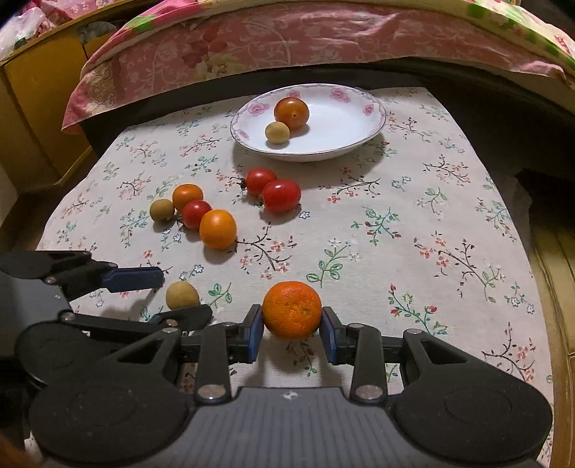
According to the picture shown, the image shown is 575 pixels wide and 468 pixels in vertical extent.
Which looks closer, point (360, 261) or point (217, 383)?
point (217, 383)

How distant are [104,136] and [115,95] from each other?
10.7 cm

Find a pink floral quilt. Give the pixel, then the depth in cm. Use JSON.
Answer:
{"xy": [252, 40], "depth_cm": 31.2}

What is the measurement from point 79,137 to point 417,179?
1.029 meters

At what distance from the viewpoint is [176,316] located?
0.513ft

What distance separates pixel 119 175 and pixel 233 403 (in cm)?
38.7

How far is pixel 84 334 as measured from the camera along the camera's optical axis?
0.310 feet

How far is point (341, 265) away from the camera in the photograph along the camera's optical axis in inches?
8.03

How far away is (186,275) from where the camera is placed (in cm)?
21.6

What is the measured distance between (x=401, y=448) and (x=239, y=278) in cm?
18.3

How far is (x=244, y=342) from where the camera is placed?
9.6 centimetres

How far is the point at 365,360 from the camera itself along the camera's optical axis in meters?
0.072

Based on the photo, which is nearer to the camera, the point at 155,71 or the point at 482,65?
the point at 482,65

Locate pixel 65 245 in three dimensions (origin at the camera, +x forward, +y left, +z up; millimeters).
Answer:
(255, 294, 7)

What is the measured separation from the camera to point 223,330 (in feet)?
0.300

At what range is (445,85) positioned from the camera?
32.5 cm

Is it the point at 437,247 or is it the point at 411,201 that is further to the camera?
the point at 411,201

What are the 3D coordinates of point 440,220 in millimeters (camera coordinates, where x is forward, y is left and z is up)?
(214, -133, 28)
